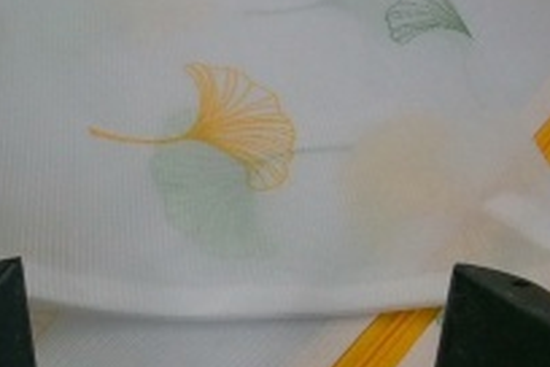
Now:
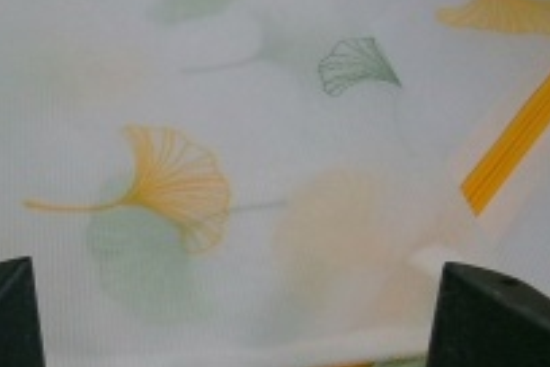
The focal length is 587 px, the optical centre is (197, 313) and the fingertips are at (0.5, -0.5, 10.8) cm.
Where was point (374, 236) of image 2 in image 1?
[443, 183]
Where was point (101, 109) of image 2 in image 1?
[164, 44]
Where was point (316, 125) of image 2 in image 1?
[384, 71]
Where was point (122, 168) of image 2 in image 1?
[186, 104]
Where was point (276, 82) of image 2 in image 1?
[341, 28]
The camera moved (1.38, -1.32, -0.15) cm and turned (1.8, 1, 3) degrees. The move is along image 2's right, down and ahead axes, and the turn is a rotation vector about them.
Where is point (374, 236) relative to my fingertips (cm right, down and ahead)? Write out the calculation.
In image 1: (443, 183)
Lens distortion: small
Corrected for the turn = (443, 183) rotated by (-1.8, -1, -3) degrees = (423, 191)
Parallax in x = 423 − 374 = 49 px
Pixels from centre = 423 − 197 = 226 px
Depth = (focal length × move right − pixels from centre × move ahead) ÷ parallax = (587 × 1.38 − 226 × (-0.15)) ÷ 49 = (810.06 − (-33.9)) ÷ 49 = 843.96 ÷ 49 = 17.2 cm
Right of the camera = (x − centre x) × depth ÷ focal length = (374 − 197) × 17.2 ÷ 587 = 5.2 cm
Down from the camera = (y − centre y) × depth ÷ focal length = (236 − 313) × 17.2 ÷ 587 = -2.3 cm
Offset = (right, down, depth) − fingertips = (5.2, -2.3, 17.2) − (0.5, -0.5, 10.8) = (4.7, -1.8, 6.4) cm
Would closing now pinch that exact spot? no
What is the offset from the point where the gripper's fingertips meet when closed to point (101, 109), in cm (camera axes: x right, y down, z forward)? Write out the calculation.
In image 1: (164, 44)
Lens distortion: small
Corrected for the turn = (164, 44) rotated by (-1.8, -1, -3) degrees = (141, 68)
Parallax in y = 68 − 109 = -41 px
Pixels from centre = 68 − 313 = -245 px
Depth = (focal length × move down − pixels from centre × move ahead) ÷ parallax = (587 × (-1.32) − (-245) × (-0.15)) ÷ (-41) = (-774.84 − 36.75) ÷ (-41) = -811.59 ÷ (-41) = 19.8 cm
Right of the camera = (x − centre x) × depth ÷ focal length = (101 − 197) × 19.8 ÷ 587 = -3.2 cm
Down from the camera = (y − centre y) × depth ÷ focal length = (109 − 313) × 19.8 ÷ 587 = -6.9 cm
Offset = (right, down, depth) − fingertips = (-3.2, -6.9, 19.8) − (0.5, -0.5, 10.8) = (-3.7, -6.4, 9.0) cm
Would closing now pinch that exact spot? no
